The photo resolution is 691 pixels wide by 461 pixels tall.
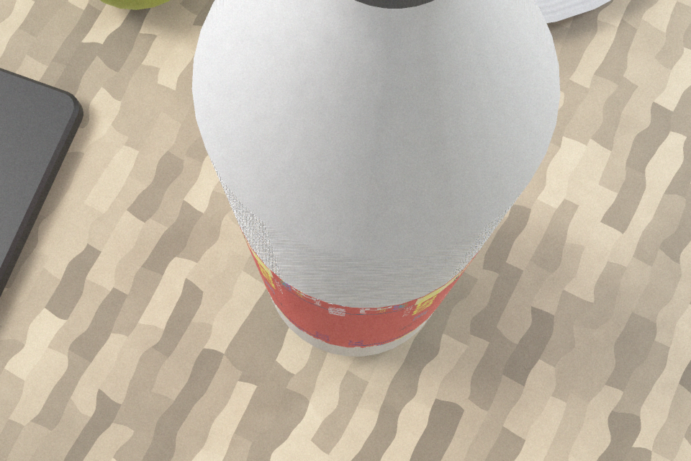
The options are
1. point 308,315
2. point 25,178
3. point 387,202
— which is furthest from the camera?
point 25,178

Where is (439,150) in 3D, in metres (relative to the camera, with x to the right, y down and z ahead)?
(0.019, -0.016, 0.180)

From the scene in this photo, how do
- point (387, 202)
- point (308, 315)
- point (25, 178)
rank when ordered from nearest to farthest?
point (387, 202)
point (308, 315)
point (25, 178)

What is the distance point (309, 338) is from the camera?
402mm

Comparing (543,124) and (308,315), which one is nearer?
(543,124)

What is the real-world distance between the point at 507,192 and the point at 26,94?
12.53 inches

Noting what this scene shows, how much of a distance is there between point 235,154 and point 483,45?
6.1cm

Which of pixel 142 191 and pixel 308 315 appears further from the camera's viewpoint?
pixel 142 191

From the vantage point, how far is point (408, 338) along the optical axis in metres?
0.426

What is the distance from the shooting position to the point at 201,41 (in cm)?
21.1

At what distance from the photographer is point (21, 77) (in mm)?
447

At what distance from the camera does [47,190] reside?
0.441 meters

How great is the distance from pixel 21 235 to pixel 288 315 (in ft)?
0.490

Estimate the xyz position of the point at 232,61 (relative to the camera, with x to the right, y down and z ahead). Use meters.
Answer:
(-0.024, -0.036, 0.189)

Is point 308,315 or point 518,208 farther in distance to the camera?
point 518,208

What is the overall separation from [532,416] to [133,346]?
0.194m

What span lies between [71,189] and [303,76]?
305 millimetres

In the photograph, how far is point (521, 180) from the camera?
0.667 feet

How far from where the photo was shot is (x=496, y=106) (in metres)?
0.182

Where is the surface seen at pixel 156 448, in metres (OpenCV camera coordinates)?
(-0.089, 0.102, 0.417)

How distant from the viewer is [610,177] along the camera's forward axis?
1.478 feet

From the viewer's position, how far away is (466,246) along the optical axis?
0.728 ft

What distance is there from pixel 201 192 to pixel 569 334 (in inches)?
7.67
